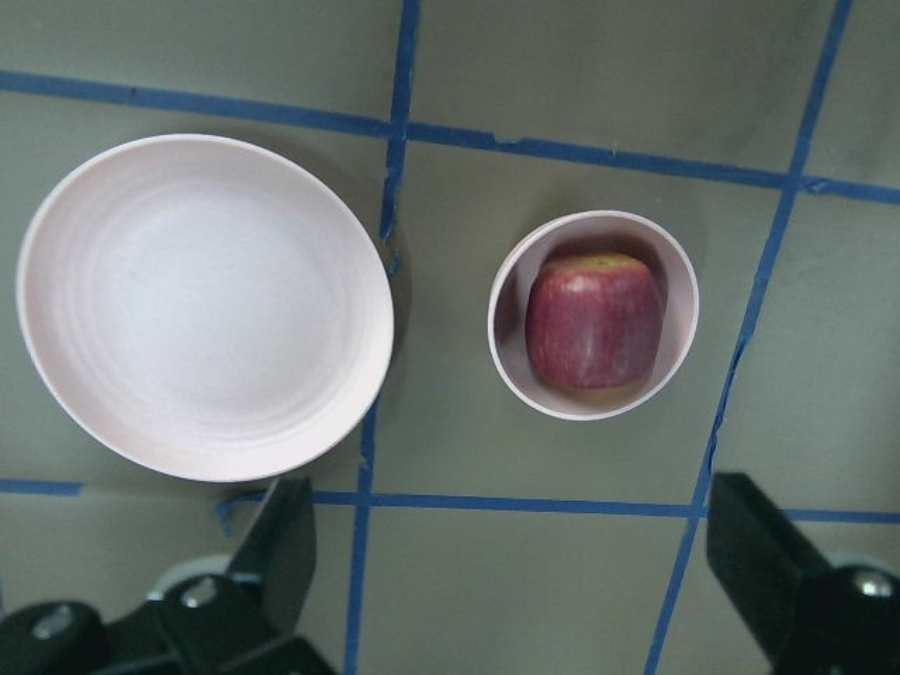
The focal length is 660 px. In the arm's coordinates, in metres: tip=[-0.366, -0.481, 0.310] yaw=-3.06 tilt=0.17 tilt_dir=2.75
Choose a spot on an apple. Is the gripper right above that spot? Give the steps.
Apple: at (595, 305)
Where the gripper would land: (427, 285)
Gap right in the picture ≈ 0.084 m
Gap up in the picture ≈ -0.002 m
Picture right, in the arm's axes = (cos(yaw), sin(yaw)) = (cos(-3.06), sin(-3.06)) = (-0.997, -0.082)
Picture up, in the arm's axes = (-sin(yaw), cos(yaw)) = (0.082, -0.997)
Move = gap right × picture right + gap up × picture up = 0.084 × (-0.997, -0.082) + (-0.002) × (0.082, -0.997) = (-0.084, -0.005) m
New position = tip + move = (-0.366, -0.481) + (-0.084, -0.005) = (-0.450, -0.486) m
Length of the move = √((-0.084)² + (-0.005)²) = 0.084 m
Lined up (within 0.02 m)? 0.084 ≥ 0.02, so no
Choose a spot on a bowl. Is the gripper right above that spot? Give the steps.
Bowl: at (592, 231)
Where the gripper would land: (427, 285)
Gap right in the picture ≈ 0.096 m
Gap up in the picture ≈ 0.031 m
Picture right, in the arm's axes = (cos(yaw), sin(yaw)) = (cos(-3.06), sin(-3.06)) = (-0.997, -0.082)
Picture up, in the arm's axes = (-sin(yaw), cos(yaw)) = (0.082, -0.997)
Move = gap right × picture right + gap up × picture up = 0.096 × (-0.997, -0.082) + 0.031 × (0.082, -0.997) = (-0.093, -0.039) m
New position = tip + move = (-0.366, -0.481) + (-0.093, -0.039) = (-0.459, -0.520) m
Length of the move = √((-0.093)² + (-0.039)²) = 0.101 m
Lined up (within 0.02 m)? 0.101 ≥ 0.02, so no
